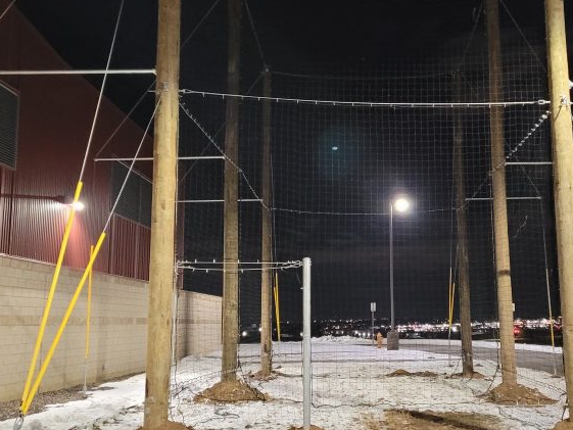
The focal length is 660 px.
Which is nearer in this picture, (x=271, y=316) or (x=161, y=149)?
(x=161, y=149)

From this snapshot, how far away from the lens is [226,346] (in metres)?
14.0

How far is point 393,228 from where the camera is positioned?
1095 inches

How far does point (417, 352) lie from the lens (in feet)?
96.1

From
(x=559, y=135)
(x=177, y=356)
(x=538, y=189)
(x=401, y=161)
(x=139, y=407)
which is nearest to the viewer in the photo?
(x=559, y=135)

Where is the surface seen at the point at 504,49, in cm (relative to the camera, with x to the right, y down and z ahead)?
(475, -363, 1383)

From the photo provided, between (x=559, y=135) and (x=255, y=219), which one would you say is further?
(x=255, y=219)

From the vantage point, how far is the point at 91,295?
17407mm

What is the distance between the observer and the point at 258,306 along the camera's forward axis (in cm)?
1987

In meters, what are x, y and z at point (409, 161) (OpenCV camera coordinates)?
(3.40, -1.47, 17.91)

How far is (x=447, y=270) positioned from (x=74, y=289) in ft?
33.4

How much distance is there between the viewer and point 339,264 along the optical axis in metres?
22.9

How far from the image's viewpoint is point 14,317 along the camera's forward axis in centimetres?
1368

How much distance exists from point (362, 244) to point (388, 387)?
11.3 meters

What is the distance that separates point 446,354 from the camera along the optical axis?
92.4 feet

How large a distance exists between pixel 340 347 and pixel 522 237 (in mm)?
19755

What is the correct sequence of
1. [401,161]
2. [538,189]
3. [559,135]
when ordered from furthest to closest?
[401,161] → [538,189] → [559,135]

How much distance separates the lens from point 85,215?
17357 millimetres

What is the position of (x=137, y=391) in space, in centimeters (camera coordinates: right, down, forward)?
(-320, 387, 1510)

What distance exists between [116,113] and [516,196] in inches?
470

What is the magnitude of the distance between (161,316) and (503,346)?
303 inches

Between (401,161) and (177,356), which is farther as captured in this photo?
(177,356)

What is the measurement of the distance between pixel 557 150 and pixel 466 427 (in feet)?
15.0
